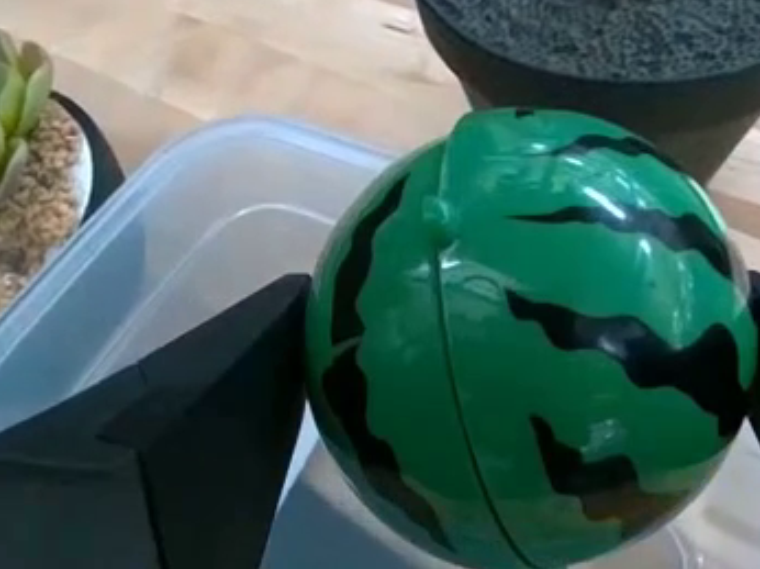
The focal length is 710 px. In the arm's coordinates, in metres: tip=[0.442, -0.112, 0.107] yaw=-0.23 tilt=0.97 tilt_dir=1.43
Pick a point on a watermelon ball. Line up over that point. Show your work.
Watermelon ball: at (532, 337)
Going straight down, the gripper lands at: (529, 302)
Offset right in the picture ≈ 0.001 m
Offset up in the picture ≈ -0.017 m
Picture right, in the arm's axes = (cos(yaw), sin(yaw)) = (cos(-0.23), sin(-0.23)) = (0.974, -0.228)
Picture up, in the arm's axes = (-sin(yaw), cos(yaw)) = (0.228, 0.974)
Move = offset right × picture right + offset up × picture up = 0.001 × (0.974, -0.228) + (-0.017) × (0.228, 0.974) = (-0.003, -0.017) m
Target = tip + move = (0.442, -0.112) + (-0.003, -0.017) = (0.439, -0.129) m
Distance to move = √((-0.003)² + (-0.017)²) = 0.017 m
Lined up before moving (within 0.02 m)? 0.017 < 0.02, so yes
